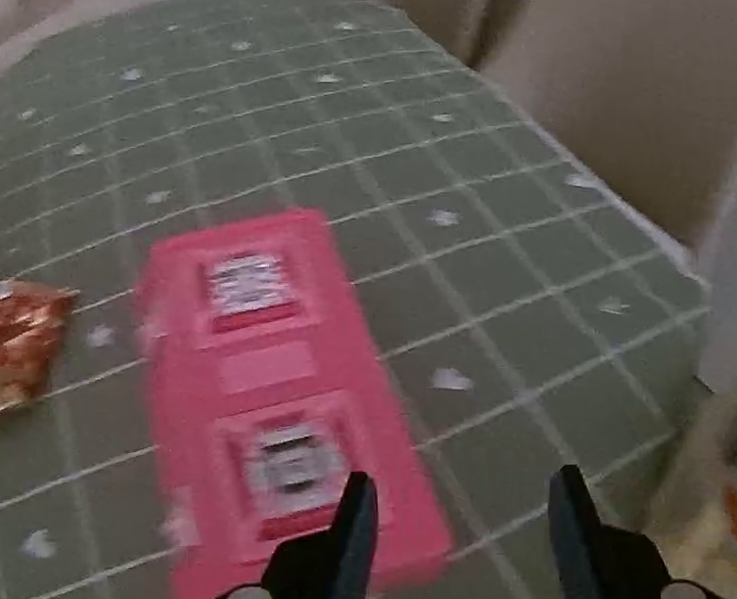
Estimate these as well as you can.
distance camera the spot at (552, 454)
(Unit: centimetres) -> The camera is 23.6 centimetres from the spot at (552, 454).
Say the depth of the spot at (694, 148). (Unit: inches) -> 27.9 inches, roughly.
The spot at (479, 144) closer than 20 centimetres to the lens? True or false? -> False.
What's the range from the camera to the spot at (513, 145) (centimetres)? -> Maybe 38.6 centimetres.
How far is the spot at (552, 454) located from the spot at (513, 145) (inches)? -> Approximately 8.9 inches.
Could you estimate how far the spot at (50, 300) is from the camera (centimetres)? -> 28.3 centimetres, roughly.
